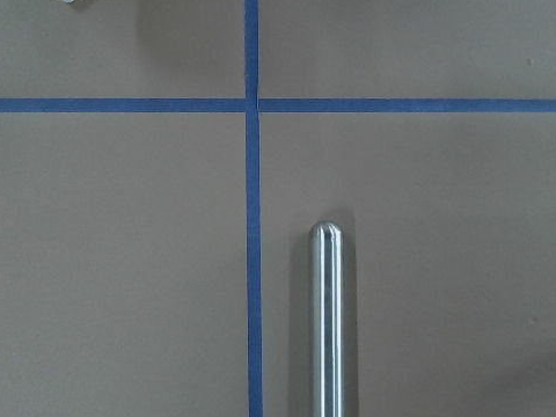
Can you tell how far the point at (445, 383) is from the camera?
392 millimetres
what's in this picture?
a shiny silver rod with a rounded end lies on a plain grayish-brown surface marked with crossing blue lines, with a bit of something white at the top edge.
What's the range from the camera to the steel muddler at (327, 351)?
374 millimetres
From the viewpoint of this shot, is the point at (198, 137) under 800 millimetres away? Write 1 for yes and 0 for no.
1
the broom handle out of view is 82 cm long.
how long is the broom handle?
82 cm
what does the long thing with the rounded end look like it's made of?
shiny metal
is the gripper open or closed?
can't tell, the gripper isn't in view
